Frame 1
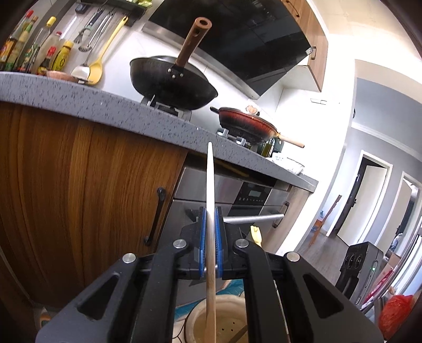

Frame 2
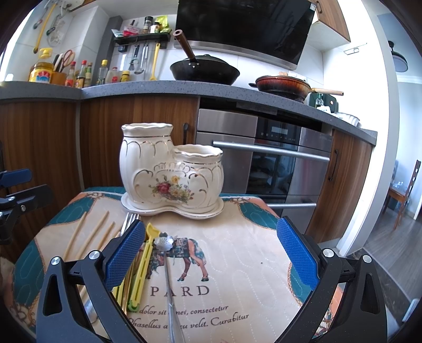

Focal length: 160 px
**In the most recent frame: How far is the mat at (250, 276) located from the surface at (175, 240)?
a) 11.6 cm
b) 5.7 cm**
a

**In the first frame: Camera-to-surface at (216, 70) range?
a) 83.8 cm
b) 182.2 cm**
a

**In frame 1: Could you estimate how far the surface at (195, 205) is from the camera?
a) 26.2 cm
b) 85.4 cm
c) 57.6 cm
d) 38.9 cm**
d

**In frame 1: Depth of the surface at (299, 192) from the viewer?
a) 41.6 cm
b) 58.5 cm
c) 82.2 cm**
c

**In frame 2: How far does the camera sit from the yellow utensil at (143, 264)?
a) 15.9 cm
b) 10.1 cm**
a

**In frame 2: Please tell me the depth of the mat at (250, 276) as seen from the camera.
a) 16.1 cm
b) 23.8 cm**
a

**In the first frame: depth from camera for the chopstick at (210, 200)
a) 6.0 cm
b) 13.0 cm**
b

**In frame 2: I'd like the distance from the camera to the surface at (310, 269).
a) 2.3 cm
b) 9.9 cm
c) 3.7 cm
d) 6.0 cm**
d

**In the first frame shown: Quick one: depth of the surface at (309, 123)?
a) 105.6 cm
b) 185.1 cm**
a

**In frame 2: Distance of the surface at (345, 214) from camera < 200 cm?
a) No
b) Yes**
b

